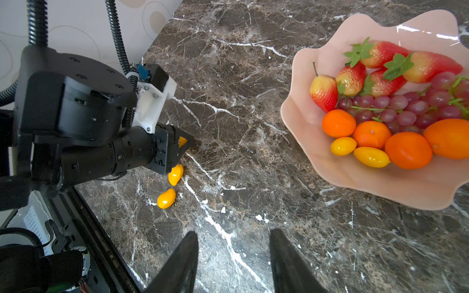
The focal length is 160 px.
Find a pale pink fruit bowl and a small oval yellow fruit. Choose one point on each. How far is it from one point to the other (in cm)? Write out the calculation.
Pale pink fruit bowl: pixel (424, 188), depth ≈ 18.1 cm
Small oval yellow fruit: pixel (370, 156), depth ≈ 21.3 cm
Offset in the image plane ≈ 4.5 cm
Depth offset = 21.3 - 18.1 = 3.2 cm
Straight-line distance = √(offset in the image plane² + depth offset²) = √(4.5² + 3.2²) = 5.5 cm
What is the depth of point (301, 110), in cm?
26.1
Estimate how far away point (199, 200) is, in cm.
30.8
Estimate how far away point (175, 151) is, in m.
0.257
